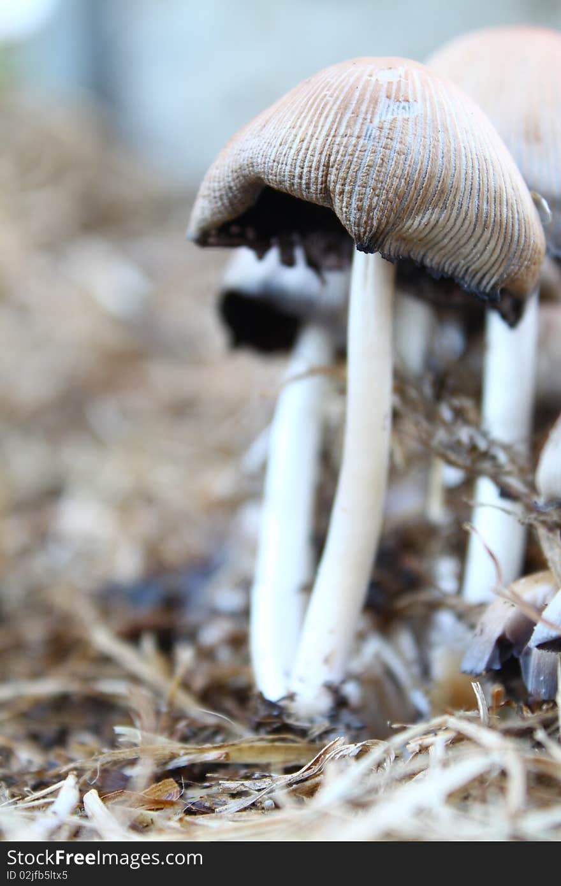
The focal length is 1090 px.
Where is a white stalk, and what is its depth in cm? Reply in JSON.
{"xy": [350, 489], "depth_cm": 10.7}
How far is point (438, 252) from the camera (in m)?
0.096
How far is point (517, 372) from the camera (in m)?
0.113
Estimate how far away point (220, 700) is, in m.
0.120
